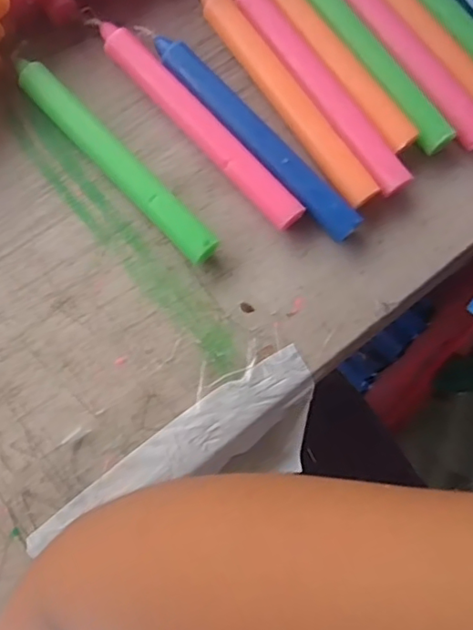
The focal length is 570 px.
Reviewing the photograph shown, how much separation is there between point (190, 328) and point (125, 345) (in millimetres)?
37

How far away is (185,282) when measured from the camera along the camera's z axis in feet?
1.064

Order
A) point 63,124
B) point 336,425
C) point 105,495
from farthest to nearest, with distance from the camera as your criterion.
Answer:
point 336,425 > point 63,124 > point 105,495

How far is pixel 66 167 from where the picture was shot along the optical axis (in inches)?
13.13

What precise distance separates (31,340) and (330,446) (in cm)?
27.2

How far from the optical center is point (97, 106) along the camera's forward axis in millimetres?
351

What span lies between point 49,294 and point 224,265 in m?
0.101

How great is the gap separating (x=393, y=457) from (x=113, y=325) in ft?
1.033

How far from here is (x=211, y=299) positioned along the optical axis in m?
0.324

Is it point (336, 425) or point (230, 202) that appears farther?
point (336, 425)

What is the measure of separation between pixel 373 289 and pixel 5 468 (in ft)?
0.737

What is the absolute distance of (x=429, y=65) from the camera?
34.7 cm

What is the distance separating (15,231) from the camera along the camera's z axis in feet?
1.068

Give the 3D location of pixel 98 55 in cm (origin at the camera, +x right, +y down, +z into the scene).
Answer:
(-8.7, -16.5, 35.3)

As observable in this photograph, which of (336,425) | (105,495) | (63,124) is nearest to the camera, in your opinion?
(105,495)

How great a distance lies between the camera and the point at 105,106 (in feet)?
1.151

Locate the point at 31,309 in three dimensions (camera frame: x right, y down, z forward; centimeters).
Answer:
(-11.5, -0.3, 31.4)

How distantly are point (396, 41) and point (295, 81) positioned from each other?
7.0 cm

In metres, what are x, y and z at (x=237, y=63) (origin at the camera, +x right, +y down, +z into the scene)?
(0.000, -0.156, 0.350)

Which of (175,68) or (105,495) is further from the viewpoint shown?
(175,68)

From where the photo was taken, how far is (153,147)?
1.128ft

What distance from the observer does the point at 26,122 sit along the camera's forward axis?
1.108 feet

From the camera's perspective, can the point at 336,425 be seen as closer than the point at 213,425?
No
